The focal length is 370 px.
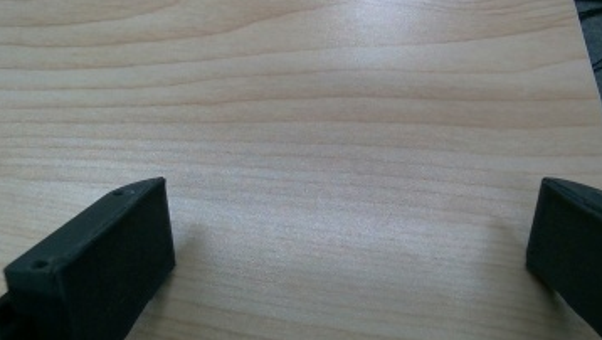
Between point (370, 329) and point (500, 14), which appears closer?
point (370, 329)

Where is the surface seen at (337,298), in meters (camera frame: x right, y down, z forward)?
(0.009, 0.032, 0.090)

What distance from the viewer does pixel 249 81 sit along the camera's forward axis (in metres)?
0.120

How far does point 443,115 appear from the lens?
0.358 ft

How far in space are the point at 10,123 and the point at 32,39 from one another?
37 millimetres

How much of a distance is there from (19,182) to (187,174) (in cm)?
5.0

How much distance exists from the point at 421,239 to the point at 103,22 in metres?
0.135

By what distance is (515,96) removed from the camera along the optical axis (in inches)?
4.31

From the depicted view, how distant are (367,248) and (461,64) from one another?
0.225 feet

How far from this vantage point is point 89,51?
0.133m

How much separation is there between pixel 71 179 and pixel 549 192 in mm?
125

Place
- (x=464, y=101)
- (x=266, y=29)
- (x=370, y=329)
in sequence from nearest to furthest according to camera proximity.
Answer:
(x=370, y=329) → (x=464, y=101) → (x=266, y=29)

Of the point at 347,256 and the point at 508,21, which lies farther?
the point at 508,21

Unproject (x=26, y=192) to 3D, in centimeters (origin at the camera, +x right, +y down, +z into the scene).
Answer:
(-8.0, 0.7, 11.0)

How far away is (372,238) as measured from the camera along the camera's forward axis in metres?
0.096

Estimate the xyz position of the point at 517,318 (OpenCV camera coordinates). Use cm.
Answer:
(5.2, 3.6, 8.4)

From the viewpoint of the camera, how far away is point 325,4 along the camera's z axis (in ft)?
0.440

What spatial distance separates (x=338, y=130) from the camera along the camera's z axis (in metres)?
0.110

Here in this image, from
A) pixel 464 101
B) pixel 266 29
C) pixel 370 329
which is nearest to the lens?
pixel 370 329

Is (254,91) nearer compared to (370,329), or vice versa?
(370,329)

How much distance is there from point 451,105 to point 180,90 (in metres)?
0.087

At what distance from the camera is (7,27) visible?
0.464ft

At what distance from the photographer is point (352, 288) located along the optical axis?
0.090m
